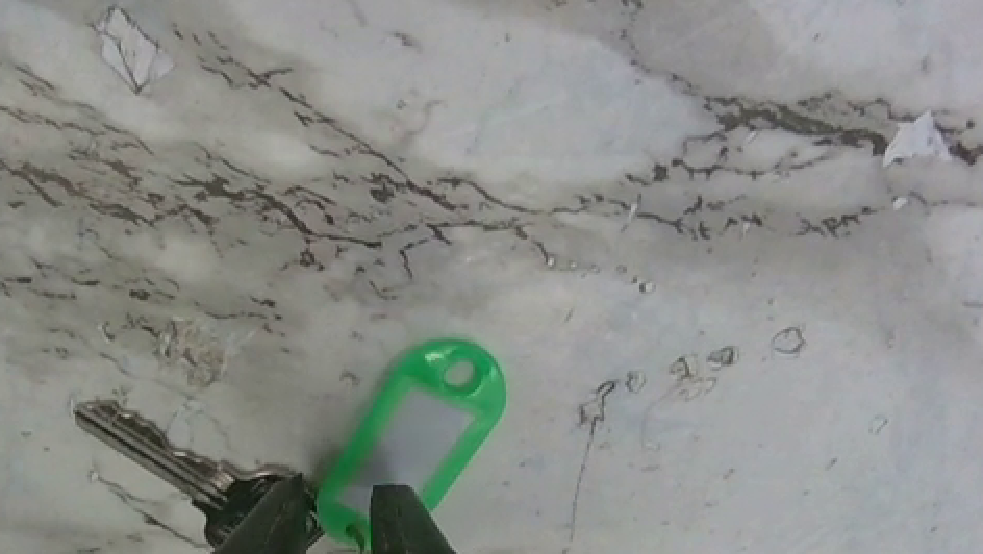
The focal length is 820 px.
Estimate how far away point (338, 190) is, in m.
0.132
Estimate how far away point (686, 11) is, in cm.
11.9
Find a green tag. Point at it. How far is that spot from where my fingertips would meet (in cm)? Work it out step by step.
Where the fingertips would meet: at (339, 496), depth ~ 14.9 cm
Green tag: at (440, 403), depth ~ 15.1 cm
Ahead = object depth - fingertip depth = 15.1 - 14.9 = 0.2 cm
Right of the fingertips ~ 1.8 cm
Down from the fingertips ~ -1.7 cm
Straight-line distance = sqrt(ahead**2 + right**2 + down**2) = sqrt(0.2**2 + 1.8**2 + (-1.7)**2) = 2.5 cm
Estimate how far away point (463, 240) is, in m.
0.136
